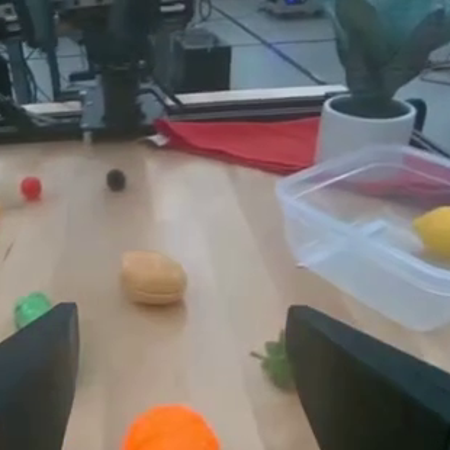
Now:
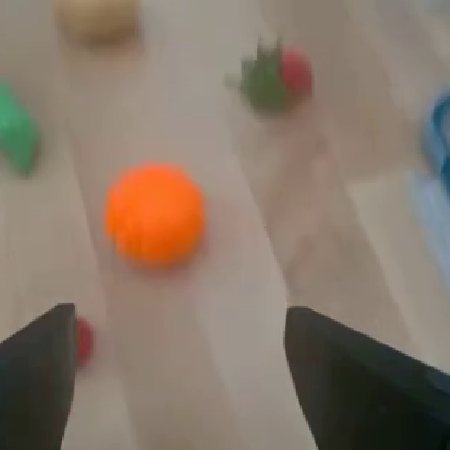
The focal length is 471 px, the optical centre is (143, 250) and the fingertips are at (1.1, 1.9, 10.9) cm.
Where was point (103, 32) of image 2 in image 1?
[154, 299]
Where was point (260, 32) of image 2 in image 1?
[283, 326]
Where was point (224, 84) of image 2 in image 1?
[250, 355]
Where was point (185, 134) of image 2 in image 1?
[209, 392]
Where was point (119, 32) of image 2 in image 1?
[167, 302]
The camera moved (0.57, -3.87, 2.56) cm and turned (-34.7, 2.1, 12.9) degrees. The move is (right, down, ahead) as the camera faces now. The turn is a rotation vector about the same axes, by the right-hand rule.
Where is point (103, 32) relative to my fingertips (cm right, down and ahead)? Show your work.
Same point in image 1: (154, 299)
Lens distortion: small
Corrected for the turn = (154, 299) rotated by (34.7, -2.1, -12.9) degrees = (113, -8)
Disparity in y = -8 − 32 = -40 px
Pixels from centre = -8 − 250 = -258 px
Depth = (focal length × move down − pixels from centre × move ahead) ÷ disparity = (471 × (-3.87) − (-258) × 2.56) ÷ (-40) = (-1822.77 − (-660.48)) ÷ (-40) = -1162.29 ÷ (-40) = 29.1 cm
Right of the camera = (x − centre x) × depth ÷ focal length = (103 − 143) × 29.1 ÷ 471 = -2.5 cm
Down from the camera = (y − centre y) × depth ÷ focal length = (32 − 250) × 29.1 ÷ 471 = -13.5 cm
From the fingertips = (right, down, depth) − fingertips = (-2.5, -13.5, 29.1) − (1.1, 1.9, 10.9) = (-3.6, -15.4, 18.2) cm
Would closing now pinch that exact spot? no
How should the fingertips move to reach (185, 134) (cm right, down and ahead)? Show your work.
Same point in image 1: (209, 392)
Lens distortion: small
Corrected for the turn = (209, 392) rotated by (34.7, -2.1, -12.9) degrees = (189, 83)
Disparity in y = 83 − 134 = -51 px
Pixels from centre = 83 − 250 = -167 px
Depth = (focal length × move down − pixels from centre × move ahead) ÷ disparity = (471 × (-3.87) − (-167) × 2.56) ÷ (-51) = (-1822.77 − (-427.52)) ÷ (-51) = -1395.25 ÷ (-51) = 27.4 cm
Right of the camera = (x − centre x) × depth ÷ focal length = (185 − 143) × 27.4 ÷ 471 = 2.4 cm
Down from the camera = (y − centre y) × depth ÷ focal length = (134 − 250) × 27.4 ÷ 471 = -6.7 cm
From the fingertips = (right, down, depth) − fingertips = (2.4, -6.7, 27.4) − (1.1, 1.9, 10.9) = (1.3, -8.6, 16.5) cm
Would closing now pinch that exact spot? no
